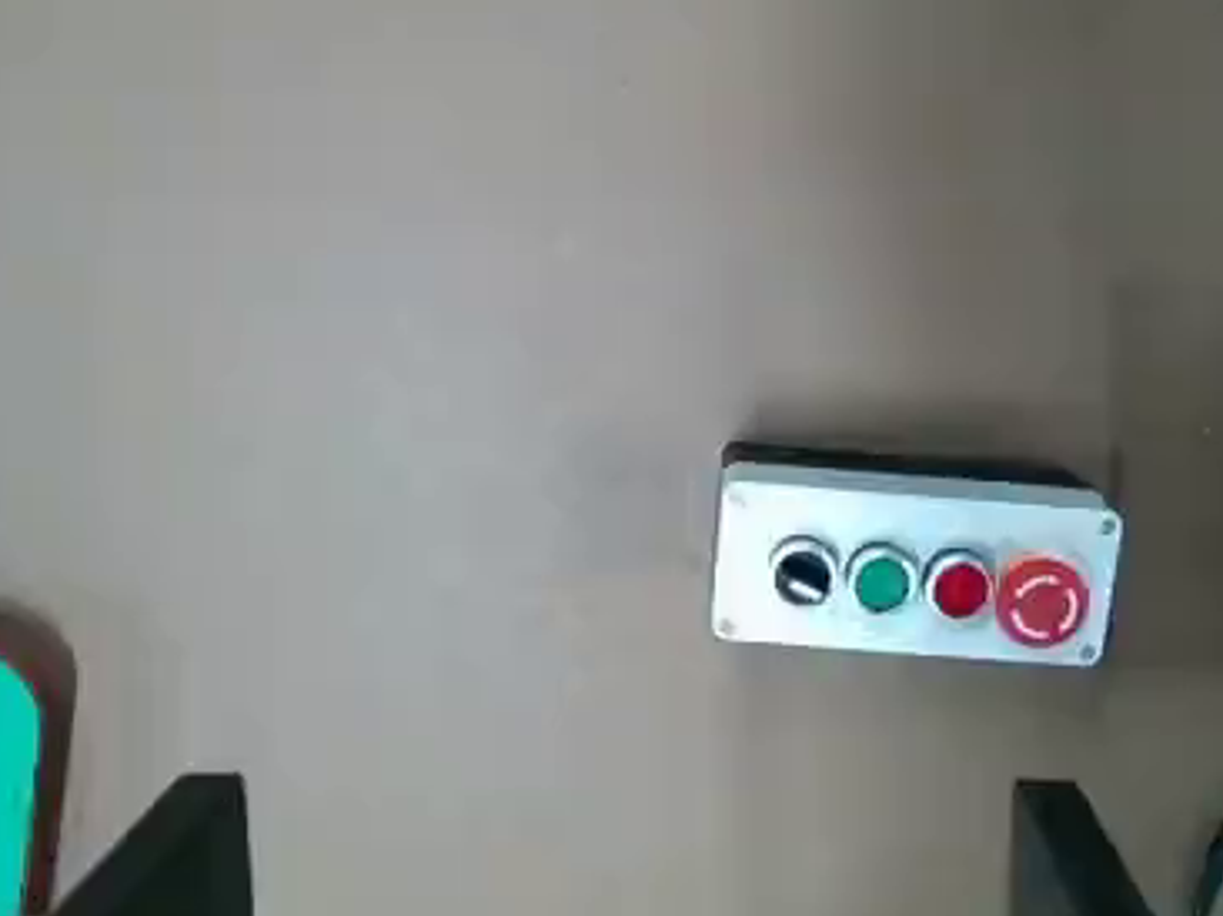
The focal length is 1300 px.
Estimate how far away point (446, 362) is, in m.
0.60
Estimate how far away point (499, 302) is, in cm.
59.6
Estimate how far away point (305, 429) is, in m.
0.61
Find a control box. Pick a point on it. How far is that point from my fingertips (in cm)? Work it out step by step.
Where the fingertips would meet: at (638, 800), depth ≈ 15.6 cm
Control box: at (917, 559), depth ≈ 54.9 cm
Forward = object depth - fingertip depth = 54.9 - 15.6 = 39.3 cm
Right of the fingertips ≈ 9.7 cm
Down from the fingertips ≈ 2.6 cm
Straight-line distance = sqrt(forward^2 + right^2 + down^2) = sqrt(39.3^2 + 9.7^2 + 2.6^2) = 40.6 cm
